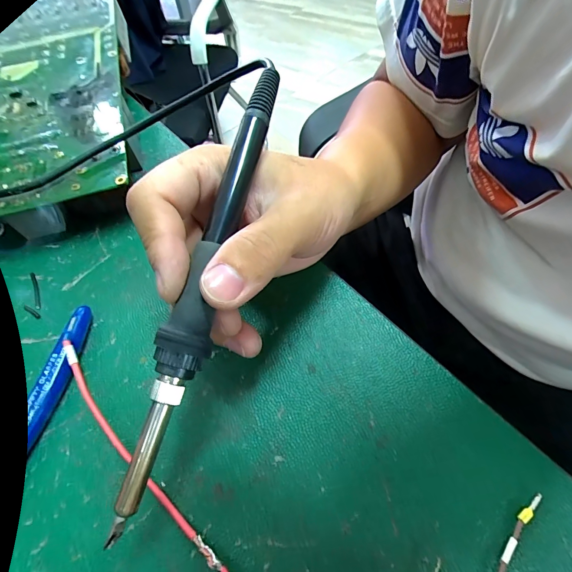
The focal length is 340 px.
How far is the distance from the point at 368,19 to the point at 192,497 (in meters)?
2.546

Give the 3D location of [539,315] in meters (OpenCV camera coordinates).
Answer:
(0.193, 0.023, 0.259)

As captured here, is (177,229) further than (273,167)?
No

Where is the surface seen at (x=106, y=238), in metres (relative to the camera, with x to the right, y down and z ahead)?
(-0.127, -0.034, 0.241)

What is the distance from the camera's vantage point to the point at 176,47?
1194 mm

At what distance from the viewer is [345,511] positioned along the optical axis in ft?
0.500

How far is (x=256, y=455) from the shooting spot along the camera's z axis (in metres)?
0.166

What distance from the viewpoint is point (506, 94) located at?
0.201m

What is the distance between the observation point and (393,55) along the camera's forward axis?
29.7cm

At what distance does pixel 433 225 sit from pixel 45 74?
38.8 centimetres

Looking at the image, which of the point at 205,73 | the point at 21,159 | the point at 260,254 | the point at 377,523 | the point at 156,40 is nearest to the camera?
the point at 260,254

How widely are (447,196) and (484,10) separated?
18.3 centimetres

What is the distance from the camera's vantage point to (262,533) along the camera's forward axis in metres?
0.150

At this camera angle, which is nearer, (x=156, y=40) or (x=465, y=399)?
(x=465, y=399)

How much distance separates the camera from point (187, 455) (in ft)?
0.548

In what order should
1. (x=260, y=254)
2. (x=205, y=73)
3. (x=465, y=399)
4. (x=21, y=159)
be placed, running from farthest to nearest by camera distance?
(x=205, y=73) → (x=21, y=159) → (x=465, y=399) → (x=260, y=254)

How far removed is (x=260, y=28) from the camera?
2040mm

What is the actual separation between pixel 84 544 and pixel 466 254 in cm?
33.5

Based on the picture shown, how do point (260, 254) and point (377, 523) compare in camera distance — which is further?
point (377, 523)

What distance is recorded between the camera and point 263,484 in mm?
160

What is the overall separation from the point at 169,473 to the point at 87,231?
0.177 m

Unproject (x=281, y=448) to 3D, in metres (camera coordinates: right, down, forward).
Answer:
(-0.002, 0.080, 0.167)

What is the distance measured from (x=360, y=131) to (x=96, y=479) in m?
0.275
